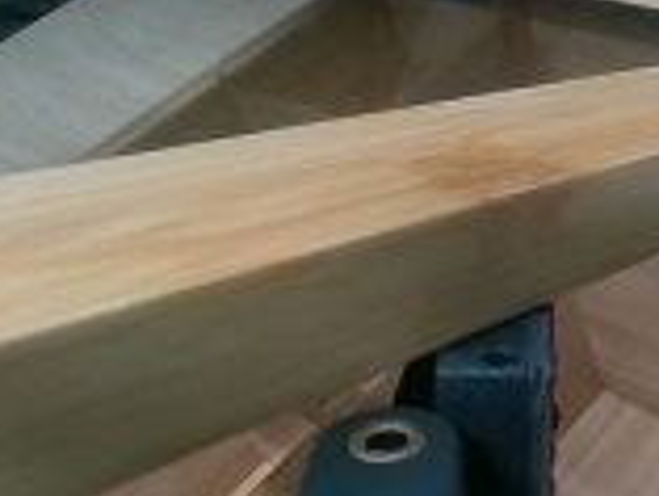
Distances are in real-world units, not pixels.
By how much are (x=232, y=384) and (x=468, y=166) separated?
29 mm

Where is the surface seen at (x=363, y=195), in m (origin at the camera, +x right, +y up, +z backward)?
(0.003, 0.004, -0.075)

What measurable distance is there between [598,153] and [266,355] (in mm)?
38

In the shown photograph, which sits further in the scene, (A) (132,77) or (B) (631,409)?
(A) (132,77)

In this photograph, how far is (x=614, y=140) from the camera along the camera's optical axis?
0.088 m

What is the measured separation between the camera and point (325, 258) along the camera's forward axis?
6.8 centimetres

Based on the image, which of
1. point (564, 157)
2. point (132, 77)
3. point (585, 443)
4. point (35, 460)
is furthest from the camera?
point (132, 77)

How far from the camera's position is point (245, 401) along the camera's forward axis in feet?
0.227

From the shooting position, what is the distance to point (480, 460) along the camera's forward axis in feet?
0.240

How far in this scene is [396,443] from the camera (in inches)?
2.83

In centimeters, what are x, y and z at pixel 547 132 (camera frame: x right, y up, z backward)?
(2.2, 1.2, -8.9)

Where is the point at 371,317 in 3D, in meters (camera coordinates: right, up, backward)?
(0.004, -0.005, -0.073)

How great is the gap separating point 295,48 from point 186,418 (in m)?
0.245

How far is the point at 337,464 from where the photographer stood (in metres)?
0.068

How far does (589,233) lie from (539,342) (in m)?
0.013

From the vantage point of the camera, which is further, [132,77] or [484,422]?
[132,77]

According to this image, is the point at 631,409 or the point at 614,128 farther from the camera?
the point at 631,409

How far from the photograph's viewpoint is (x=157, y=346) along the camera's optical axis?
0.211 feet

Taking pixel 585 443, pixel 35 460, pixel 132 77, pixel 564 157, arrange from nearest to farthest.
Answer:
pixel 35 460
pixel 564 157
pixel 585 443
pixel 132 77

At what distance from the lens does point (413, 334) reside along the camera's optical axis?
0.076m

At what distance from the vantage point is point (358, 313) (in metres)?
0.072

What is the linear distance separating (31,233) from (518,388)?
3.7 cm
